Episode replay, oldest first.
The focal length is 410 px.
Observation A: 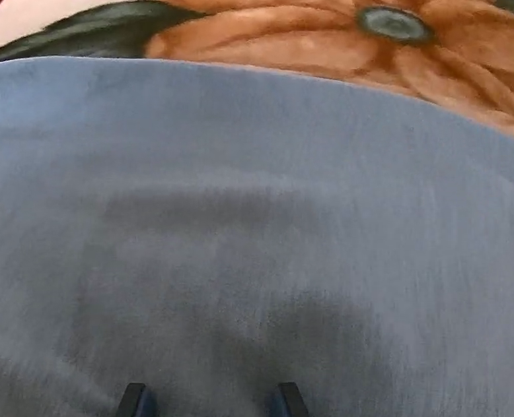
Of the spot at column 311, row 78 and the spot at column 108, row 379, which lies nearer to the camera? the spot at column 108, row 379
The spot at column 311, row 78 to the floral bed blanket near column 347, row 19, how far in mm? 191 millimeters
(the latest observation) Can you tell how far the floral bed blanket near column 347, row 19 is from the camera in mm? 353 millimeters
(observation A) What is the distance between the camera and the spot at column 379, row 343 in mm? 116 millimeters
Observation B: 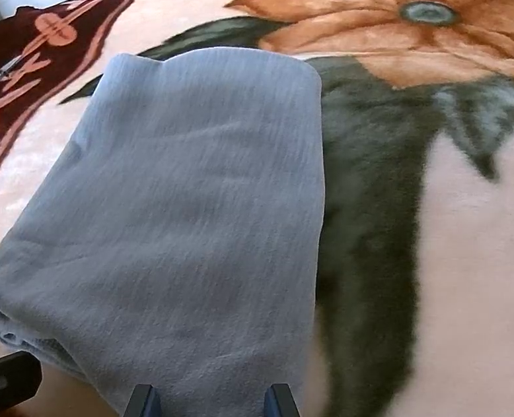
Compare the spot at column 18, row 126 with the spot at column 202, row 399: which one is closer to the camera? the spot at column 202, row 399
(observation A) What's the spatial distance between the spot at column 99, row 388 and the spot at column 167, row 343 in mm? 25 millimeters
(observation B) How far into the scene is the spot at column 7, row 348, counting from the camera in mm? 172 millimeters
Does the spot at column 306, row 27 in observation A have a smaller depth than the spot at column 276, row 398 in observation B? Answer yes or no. no
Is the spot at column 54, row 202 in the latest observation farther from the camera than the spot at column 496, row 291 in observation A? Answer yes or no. yes
